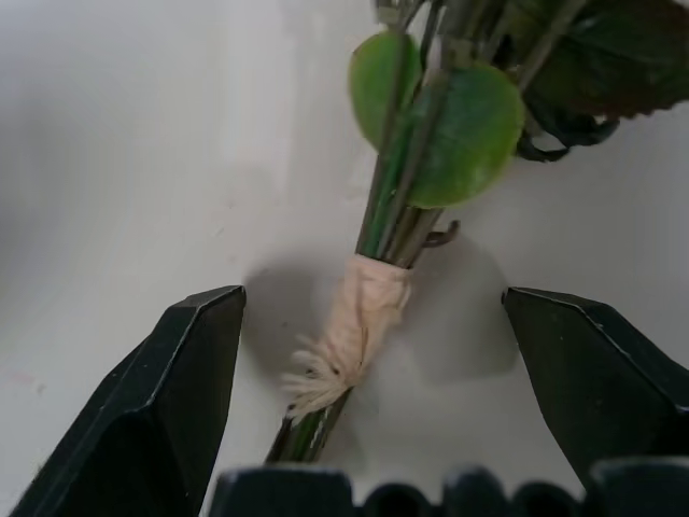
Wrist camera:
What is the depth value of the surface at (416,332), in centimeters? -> Roughly 10.7 centimeters
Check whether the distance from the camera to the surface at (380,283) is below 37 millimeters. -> No
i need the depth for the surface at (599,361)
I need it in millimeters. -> Roughly 69 millimeters
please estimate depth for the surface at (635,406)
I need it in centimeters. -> Roughly 6.2 centimeters
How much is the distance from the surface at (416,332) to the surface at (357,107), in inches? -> Roughly 2.2 inches
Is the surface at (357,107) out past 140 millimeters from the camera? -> No
